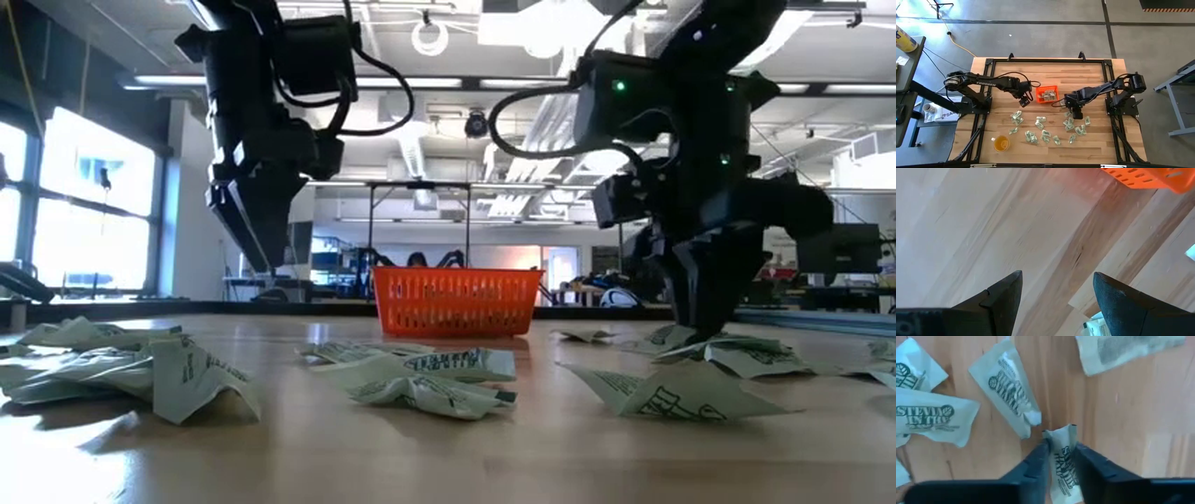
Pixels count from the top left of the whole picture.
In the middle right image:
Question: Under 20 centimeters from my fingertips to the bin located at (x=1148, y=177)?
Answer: yep

